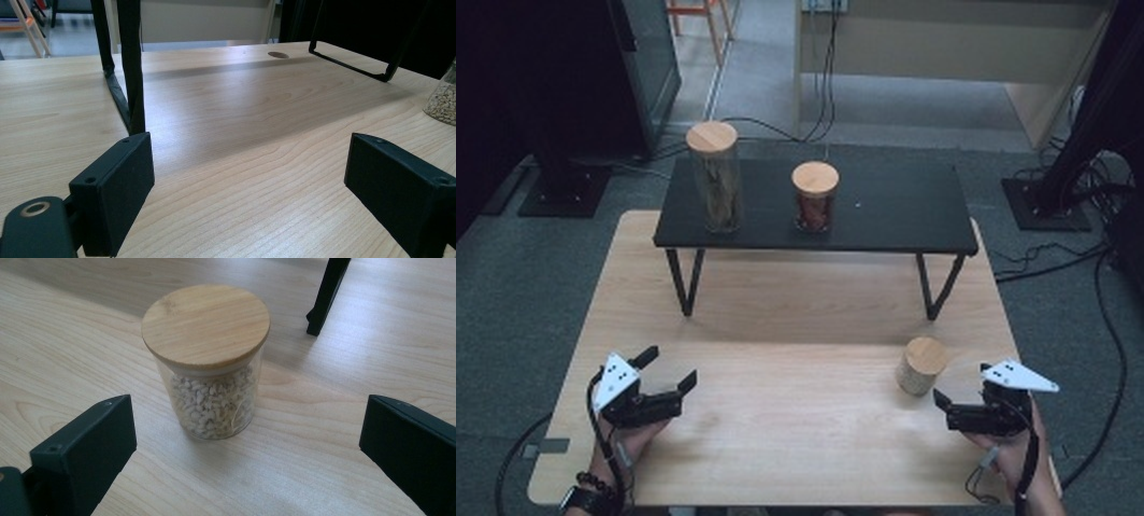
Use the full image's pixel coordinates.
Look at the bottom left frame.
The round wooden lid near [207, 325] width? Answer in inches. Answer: 2.7 inches
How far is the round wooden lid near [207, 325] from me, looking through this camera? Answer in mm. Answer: 130 millimeters
